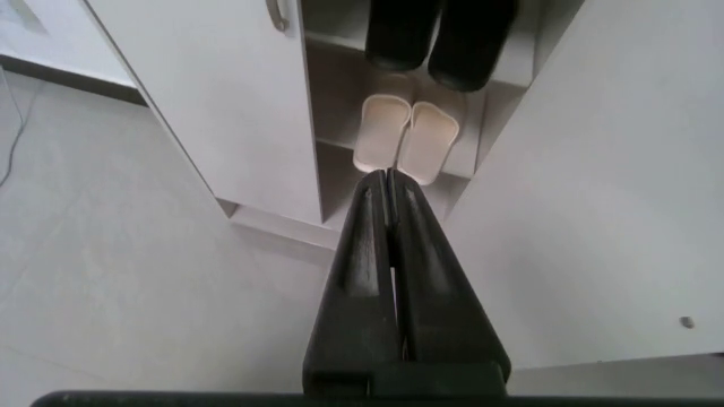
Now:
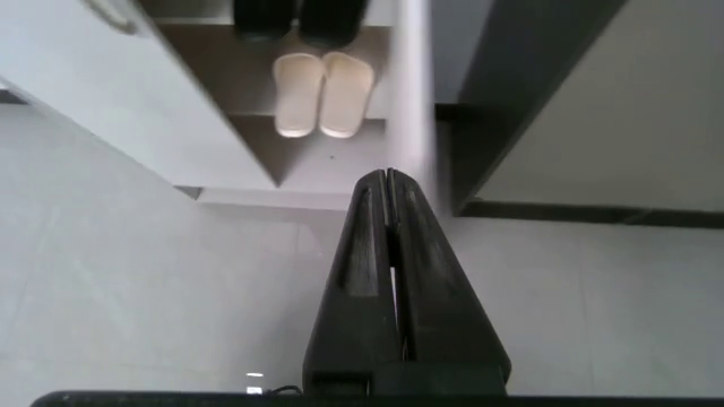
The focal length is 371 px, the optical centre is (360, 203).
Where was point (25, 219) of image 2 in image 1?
[50, 201]
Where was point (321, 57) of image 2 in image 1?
[412, 104]
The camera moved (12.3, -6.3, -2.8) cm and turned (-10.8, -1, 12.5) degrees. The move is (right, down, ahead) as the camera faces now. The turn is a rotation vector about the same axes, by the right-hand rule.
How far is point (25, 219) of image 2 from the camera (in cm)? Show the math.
In image 1: (50, 201)
Lens distortion: small
With the camera's turn undone = (50, 201) rotated by (10.8, 1, -12.5) degrees = (60, 198)
Parallax in x = 60 − 25 = 35 px
Pixels from centre = 60 − 360 = -300 px
Depth = (focal length × move right − pixels from centre × move ahead) / parallax = (371 × 12.3 − (-300) × (-2.8)) / 35 = (4563.3 − 840) / 35 = 3723.3 / 35 = 106.4 cm
